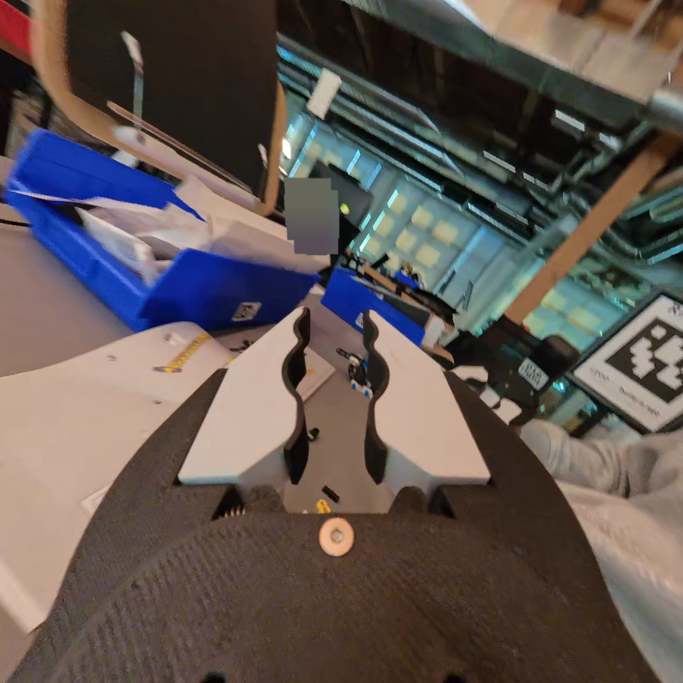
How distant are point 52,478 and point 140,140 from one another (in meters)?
0.360

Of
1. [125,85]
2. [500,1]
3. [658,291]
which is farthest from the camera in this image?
[500,1]

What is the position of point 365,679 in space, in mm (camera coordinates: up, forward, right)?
(-43, 37, 3)

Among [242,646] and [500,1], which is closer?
[242,646]

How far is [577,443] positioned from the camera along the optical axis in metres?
0.472

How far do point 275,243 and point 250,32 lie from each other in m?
0.391

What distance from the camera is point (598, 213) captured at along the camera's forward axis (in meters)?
2.472

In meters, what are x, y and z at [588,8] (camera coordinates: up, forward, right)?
(2.649, 2.278, 1.964)

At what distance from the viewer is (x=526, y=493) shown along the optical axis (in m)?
0.061

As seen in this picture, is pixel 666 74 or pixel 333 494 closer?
pixel 333 494

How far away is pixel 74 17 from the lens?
0.880ft

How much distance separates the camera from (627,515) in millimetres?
274

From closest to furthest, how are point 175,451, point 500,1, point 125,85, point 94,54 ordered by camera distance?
point 175,451 < point 94,54 < point 125,85 < point 500,1

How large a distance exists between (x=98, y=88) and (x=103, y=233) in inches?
6.97

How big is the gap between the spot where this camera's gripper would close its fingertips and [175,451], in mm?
101

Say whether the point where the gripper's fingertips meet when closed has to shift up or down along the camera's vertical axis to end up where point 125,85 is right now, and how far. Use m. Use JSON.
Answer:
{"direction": "up", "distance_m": 0.263}

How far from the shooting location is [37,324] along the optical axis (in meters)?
0.217

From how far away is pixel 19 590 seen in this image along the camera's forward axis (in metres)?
0.111

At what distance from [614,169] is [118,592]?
467.0 cm

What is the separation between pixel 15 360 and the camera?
185mm

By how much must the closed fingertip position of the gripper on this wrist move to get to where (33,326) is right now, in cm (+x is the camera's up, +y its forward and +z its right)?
(-0.3, 6.1, -22.9)

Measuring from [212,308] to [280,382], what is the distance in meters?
0.262

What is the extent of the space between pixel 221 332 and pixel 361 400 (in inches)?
8.52

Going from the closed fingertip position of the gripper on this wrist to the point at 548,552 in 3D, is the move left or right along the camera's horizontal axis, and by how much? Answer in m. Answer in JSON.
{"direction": "right", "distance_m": 0.037}

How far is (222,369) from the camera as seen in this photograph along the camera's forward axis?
0.094m

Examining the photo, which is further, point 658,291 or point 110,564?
point 658,291

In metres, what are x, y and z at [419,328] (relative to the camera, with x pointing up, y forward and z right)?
(0.031, 0.690, 0.189)
